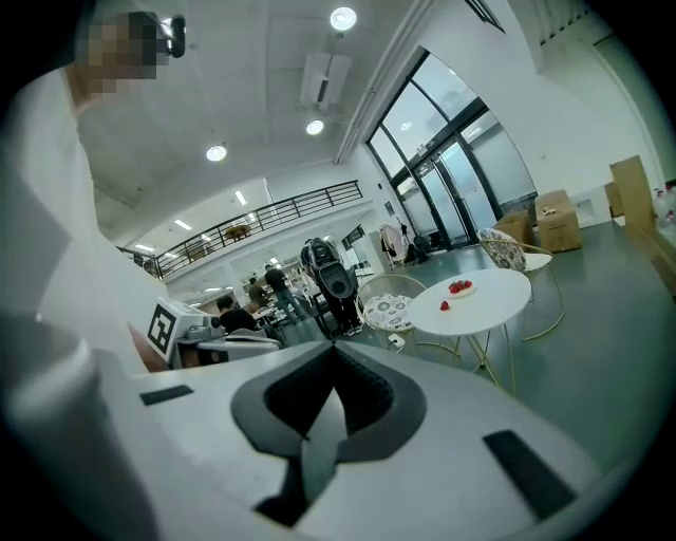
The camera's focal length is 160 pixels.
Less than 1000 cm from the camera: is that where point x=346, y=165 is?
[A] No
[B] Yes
[B] Yes

